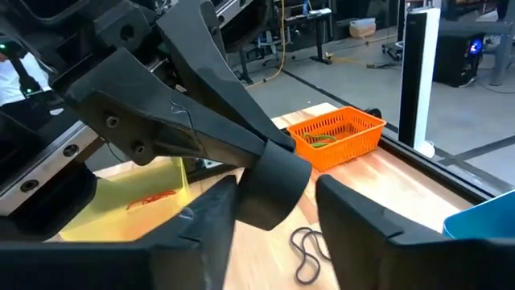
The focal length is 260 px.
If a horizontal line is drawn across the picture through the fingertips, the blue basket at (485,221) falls below it.
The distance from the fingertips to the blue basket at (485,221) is 12 inches.
